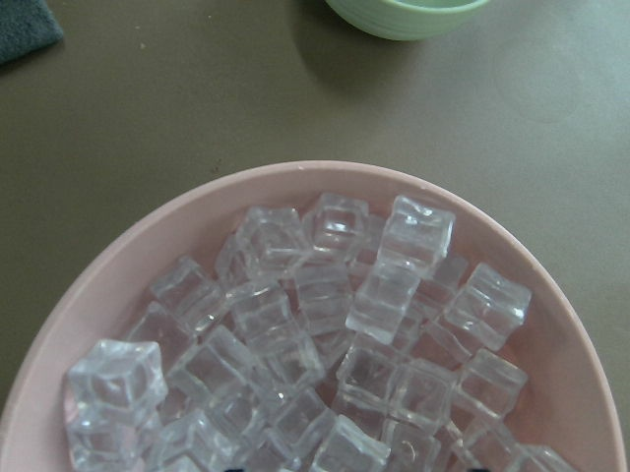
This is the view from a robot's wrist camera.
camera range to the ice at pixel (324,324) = 19 cm
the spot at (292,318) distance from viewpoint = 19 cm
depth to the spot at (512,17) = 34 cm
